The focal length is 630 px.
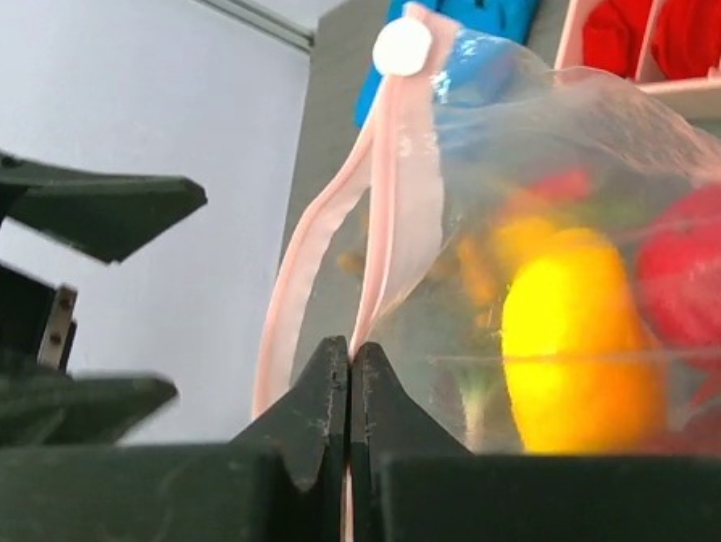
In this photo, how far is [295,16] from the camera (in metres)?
1.03

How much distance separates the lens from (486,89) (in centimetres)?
19.6

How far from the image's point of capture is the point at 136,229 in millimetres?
284

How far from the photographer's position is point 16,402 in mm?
207

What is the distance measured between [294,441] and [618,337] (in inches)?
7.31

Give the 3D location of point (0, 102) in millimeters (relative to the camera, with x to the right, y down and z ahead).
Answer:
(-462, -216, 809)

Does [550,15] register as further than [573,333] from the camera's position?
Yes

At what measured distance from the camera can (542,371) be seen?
0.23 m

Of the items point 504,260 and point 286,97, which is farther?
point 286,97

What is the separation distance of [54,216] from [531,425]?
0.22 m

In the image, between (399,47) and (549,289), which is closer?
(399,47)

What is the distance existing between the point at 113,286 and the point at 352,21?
0.52 meters

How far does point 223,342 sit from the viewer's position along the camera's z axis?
98.3 centimetres

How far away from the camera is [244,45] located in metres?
1.01

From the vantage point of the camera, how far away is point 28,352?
10.80 inches

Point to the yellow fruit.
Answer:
[573,342]

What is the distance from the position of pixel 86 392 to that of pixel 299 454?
0.15 meters

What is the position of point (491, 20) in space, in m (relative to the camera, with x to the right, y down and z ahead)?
(0.135, -0.260, 0.652)
